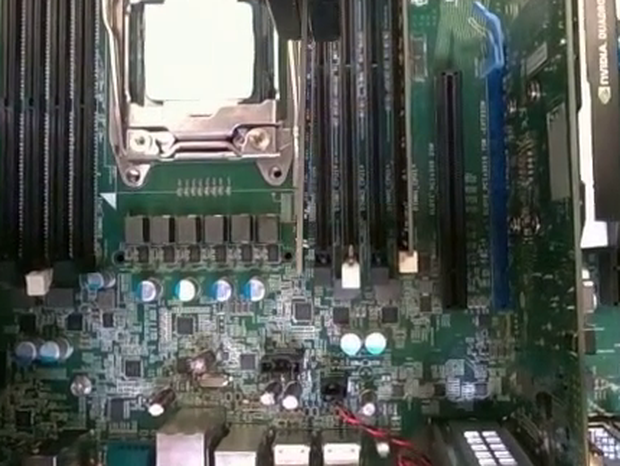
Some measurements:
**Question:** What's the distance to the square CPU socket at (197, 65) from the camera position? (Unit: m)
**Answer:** Around 0.218 meters.

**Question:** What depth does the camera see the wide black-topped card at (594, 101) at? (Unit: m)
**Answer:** Approximately 0.144 meters.

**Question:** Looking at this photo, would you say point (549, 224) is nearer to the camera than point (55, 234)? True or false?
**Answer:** True

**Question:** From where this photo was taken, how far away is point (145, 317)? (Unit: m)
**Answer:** Looks like 0.229 meters.

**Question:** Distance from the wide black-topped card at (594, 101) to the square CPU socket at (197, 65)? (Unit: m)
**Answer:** About 0.144 meters apart.

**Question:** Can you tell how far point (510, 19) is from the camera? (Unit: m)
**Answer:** Around 0.192 meters.

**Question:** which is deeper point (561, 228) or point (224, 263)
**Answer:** Point (224, 263) is more distant.

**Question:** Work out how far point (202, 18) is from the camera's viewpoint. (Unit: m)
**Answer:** The camera is 0.218 meters from point (202, 18).

